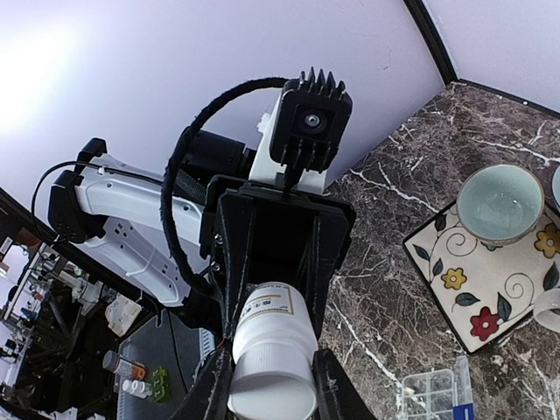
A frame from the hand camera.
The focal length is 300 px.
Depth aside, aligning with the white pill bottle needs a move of 0.001 m to the right and 0.010 m up.
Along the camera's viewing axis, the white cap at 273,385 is 0.078 m out.
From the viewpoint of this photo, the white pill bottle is 0.090 m away.
